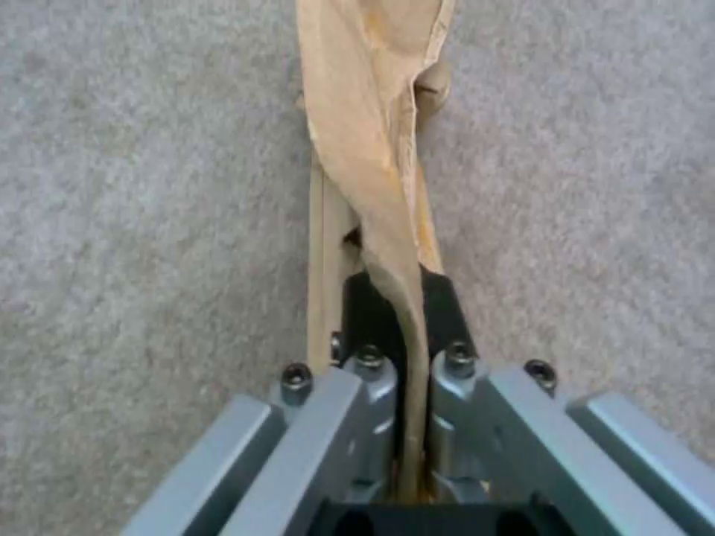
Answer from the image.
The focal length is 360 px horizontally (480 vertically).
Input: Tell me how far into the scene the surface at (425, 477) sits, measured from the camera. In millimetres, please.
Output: It's roughly 101 mm from the lens.
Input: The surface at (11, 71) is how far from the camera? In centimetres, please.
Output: Roughly 16.0 cm from the viewpoint.
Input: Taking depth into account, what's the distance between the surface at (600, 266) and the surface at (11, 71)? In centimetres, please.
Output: Approximately 28.2 cm.
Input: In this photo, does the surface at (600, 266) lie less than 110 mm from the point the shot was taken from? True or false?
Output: false
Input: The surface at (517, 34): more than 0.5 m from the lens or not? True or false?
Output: false
